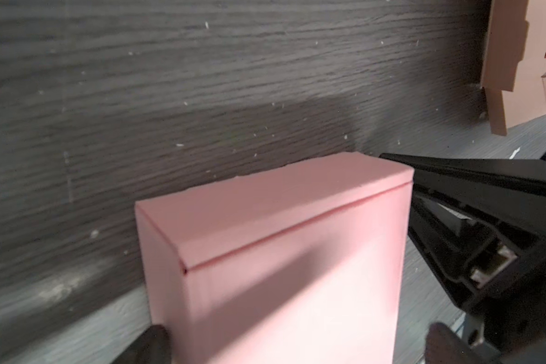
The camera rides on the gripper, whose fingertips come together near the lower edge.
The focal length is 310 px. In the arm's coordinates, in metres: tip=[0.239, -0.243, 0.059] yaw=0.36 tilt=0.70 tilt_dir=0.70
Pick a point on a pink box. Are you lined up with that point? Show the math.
Pink box: pixel (272, 253)
Spot straight below the gripper: (275, 330)
Gap right in the picture: about -0.002 m
Gap up in the picture: about 0.026 m
Picture right, in the arm's axes = (cos(yaw), sin(yaw)) = (cos(0.36), sin(0.36)) = (0.936, 0.352)
Picture up, in the arm's axes = (-sin(yaw), cos(yaw)) = (-0.352, 0.936)
Move = gap right * picture right + gap up * picture up = -0.002 * (0.936, 0.352) + 0.026 * (-0.352, 0.936) = (-0.011, 0.024) m
Target = tip + move = (0.239, -0.243) + (-0.011, 0.024) = (0.228, -0.219) m
Length of the move = sqrt((-0.011)^2 + 0.024^2) = 0.026 m
Lined up (within 0.02 m)? 0.026 >= 0.02, so no
